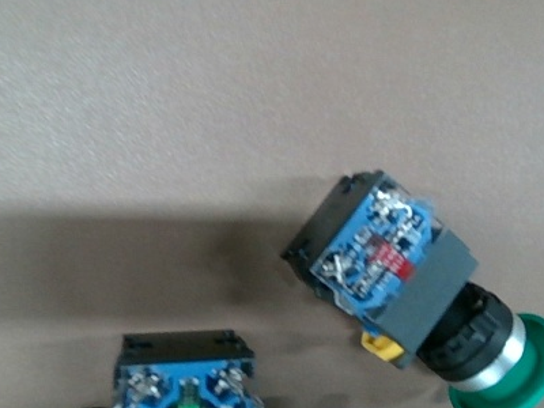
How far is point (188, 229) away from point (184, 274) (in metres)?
0.013

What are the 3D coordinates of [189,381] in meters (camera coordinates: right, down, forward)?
(-0.020, 0.043, 0.124)

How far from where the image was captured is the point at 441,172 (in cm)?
17.5

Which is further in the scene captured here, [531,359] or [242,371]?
[531,359]

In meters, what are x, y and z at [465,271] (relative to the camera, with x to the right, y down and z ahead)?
(0.051, 0.018, 0.139)

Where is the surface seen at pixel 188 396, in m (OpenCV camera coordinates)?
(-0.020, 0.046, 0.122)

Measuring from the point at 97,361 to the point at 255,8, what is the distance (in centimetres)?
11.3

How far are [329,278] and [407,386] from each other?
0.229 ft

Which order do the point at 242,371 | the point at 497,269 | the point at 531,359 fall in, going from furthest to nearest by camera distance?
1. the point at 497,269
2. the point at 531,359
3. the point at 242,371

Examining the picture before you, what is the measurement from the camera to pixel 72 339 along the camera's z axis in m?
0.148

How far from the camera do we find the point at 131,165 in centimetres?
15.0

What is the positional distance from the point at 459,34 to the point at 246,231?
0.308 ft

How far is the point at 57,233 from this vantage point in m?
0.145

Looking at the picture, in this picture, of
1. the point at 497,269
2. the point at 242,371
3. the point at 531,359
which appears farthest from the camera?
the point at 497,269

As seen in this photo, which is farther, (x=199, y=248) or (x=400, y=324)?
(x=199, y=248)

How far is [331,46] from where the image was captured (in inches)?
6.44

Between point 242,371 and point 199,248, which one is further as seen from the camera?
point 199,248

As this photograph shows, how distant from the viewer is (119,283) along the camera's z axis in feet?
0.493

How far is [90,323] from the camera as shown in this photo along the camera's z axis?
0.149 metres

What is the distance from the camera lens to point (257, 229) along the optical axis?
0.526 ft

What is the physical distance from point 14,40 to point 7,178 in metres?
0.037

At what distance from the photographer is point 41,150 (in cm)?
14.3

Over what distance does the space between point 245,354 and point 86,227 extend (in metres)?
0.058
